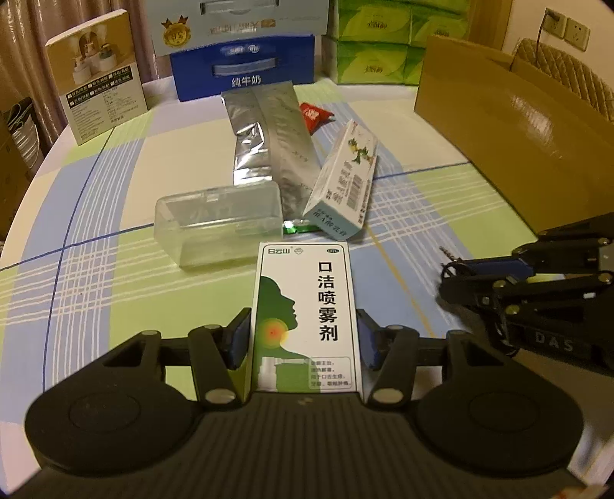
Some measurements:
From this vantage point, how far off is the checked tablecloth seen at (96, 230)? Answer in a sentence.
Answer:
From the viewpoint of this photo, the checked tablecloth seen at (96, 230) is 228 mm away.
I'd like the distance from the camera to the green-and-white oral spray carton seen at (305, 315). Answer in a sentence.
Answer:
The camera sees the green-and-white oral spray carton seen at (305, 315) at a depth of 142 mm.
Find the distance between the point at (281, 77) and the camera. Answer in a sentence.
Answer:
From the lens, the point at (281, 77) is about 412 mm away.
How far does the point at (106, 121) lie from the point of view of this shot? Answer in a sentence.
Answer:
Seen from the camera, the point at (106, 121) lies at a depth of 339 mm.
